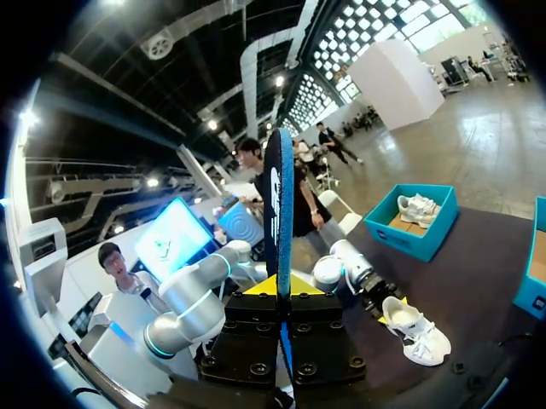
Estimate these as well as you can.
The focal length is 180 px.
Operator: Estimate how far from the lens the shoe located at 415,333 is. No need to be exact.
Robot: 28 cm
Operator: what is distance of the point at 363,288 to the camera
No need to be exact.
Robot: 51 cm
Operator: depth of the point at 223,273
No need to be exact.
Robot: 52 cm
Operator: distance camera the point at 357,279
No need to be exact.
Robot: 56 cm
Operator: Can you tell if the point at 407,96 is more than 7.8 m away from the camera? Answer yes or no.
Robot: No
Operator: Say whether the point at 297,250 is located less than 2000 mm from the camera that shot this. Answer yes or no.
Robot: No
